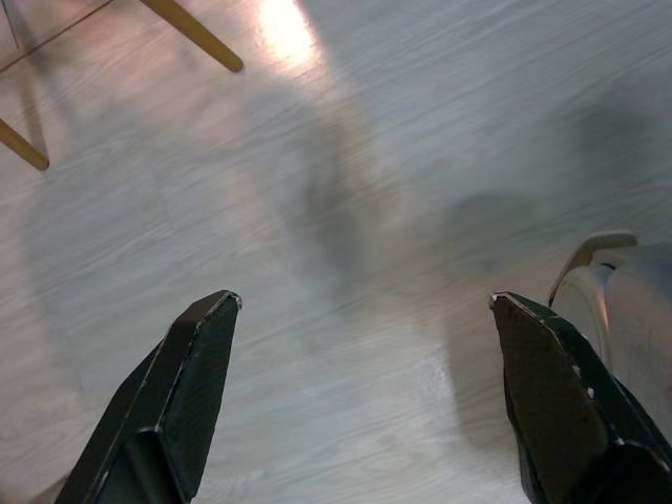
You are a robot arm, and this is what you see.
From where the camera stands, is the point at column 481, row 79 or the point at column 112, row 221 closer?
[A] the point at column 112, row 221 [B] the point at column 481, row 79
B
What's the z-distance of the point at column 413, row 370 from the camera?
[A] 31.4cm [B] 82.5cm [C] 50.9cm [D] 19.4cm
C
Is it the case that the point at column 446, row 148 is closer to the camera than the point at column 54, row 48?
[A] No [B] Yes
B
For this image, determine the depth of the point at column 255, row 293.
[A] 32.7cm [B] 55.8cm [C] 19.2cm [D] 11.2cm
B
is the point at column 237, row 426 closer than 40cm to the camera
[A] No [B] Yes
A
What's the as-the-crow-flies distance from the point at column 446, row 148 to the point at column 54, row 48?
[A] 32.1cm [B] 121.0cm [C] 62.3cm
C
